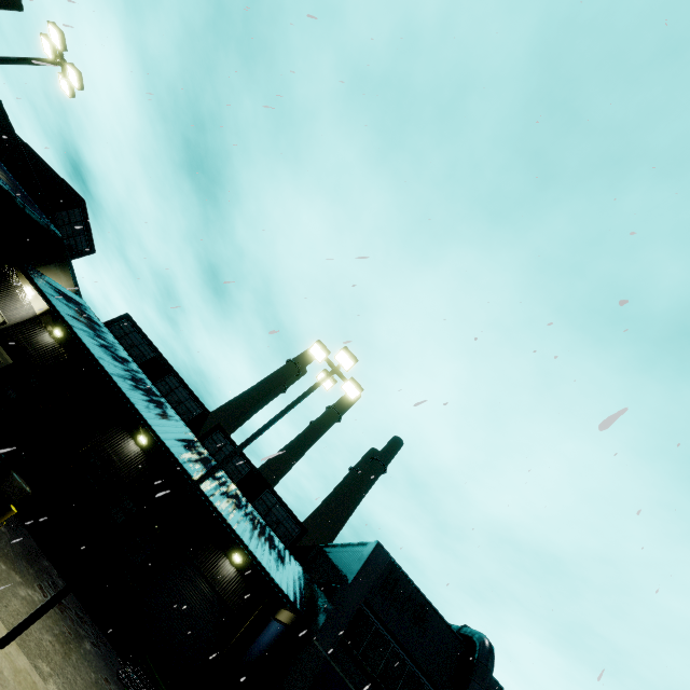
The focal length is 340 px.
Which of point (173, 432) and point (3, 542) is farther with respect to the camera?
point (173, 432)

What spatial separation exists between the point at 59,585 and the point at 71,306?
15102 mm

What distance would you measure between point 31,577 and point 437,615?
17.3 m

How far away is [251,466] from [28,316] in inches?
713

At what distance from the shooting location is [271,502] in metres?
26.5

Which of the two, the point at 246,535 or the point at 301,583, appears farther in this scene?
the point at 301,583

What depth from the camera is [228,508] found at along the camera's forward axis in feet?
60.1

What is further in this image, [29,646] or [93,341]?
[93,341]

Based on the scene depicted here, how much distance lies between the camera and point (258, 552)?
17.3 metres

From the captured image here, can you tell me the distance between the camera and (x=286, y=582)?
17609 millimetres

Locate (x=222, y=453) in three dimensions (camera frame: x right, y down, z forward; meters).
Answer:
(-9.48, 8.39, 26.72)

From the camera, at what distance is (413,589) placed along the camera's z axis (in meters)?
17.7

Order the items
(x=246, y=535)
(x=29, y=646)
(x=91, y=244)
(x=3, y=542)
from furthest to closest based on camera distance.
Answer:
(x=91, y=244)
(x=246, y=535)
(x=3, y=542)
(x=29, y=646)

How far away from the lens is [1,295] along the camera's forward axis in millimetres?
20016

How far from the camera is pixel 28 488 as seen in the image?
36.0 ft

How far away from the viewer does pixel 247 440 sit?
32.5 ft

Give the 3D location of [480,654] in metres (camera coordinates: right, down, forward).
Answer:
(6.53, 14.95, 16.64)

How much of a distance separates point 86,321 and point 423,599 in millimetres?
24866

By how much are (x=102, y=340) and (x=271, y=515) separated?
16.9 metres

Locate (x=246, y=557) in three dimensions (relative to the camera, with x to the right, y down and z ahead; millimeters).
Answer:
(-6139, 13250, 21469)

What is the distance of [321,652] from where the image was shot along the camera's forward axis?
1466cm

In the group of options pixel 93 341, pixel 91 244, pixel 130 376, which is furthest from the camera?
pixel 91 244

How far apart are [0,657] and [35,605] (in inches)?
172
